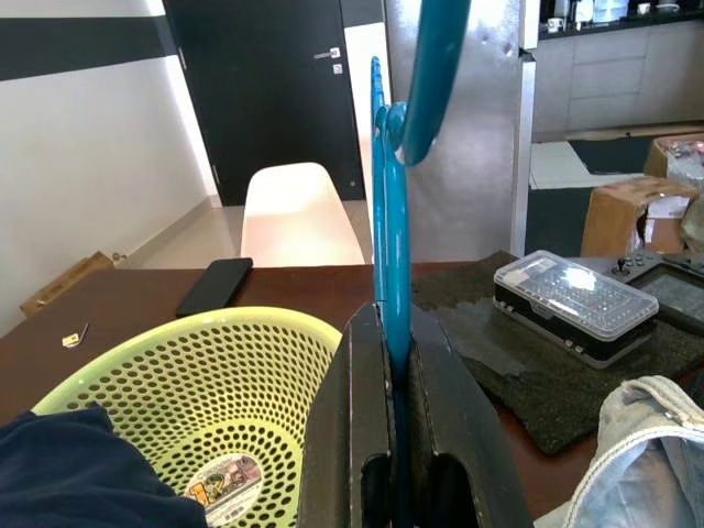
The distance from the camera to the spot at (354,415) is 68mm.
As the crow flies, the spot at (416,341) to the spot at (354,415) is 20mm.
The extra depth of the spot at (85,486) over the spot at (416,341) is 226mm.
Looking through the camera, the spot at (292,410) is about 441mm away.
